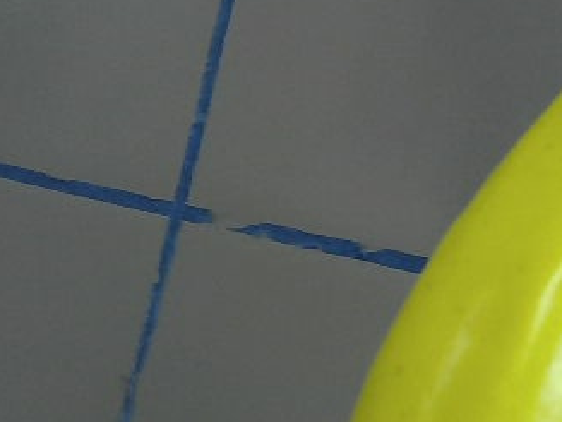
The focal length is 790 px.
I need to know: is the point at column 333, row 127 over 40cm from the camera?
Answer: Yes
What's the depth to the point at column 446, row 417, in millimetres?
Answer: 117mm
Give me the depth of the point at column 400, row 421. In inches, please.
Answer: 4.8in
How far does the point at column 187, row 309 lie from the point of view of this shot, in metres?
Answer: 0.496m
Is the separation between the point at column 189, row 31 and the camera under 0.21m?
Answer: No
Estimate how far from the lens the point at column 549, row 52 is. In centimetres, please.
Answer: 42.5cm
